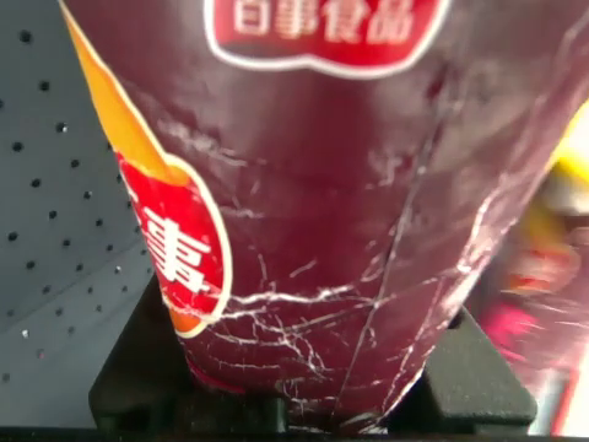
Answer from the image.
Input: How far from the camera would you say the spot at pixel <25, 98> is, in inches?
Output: Approx. 7.4 in.
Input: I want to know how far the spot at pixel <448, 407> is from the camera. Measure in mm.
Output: Approx. 70 mm.
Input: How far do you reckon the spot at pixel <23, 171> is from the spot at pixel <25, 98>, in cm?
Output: Approx. 3.9 cm.
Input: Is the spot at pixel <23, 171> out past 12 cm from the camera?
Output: Yes.
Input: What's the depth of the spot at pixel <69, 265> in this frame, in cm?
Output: Approx. 25.5 cm.
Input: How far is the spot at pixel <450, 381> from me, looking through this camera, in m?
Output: Approx. 0.074 m.
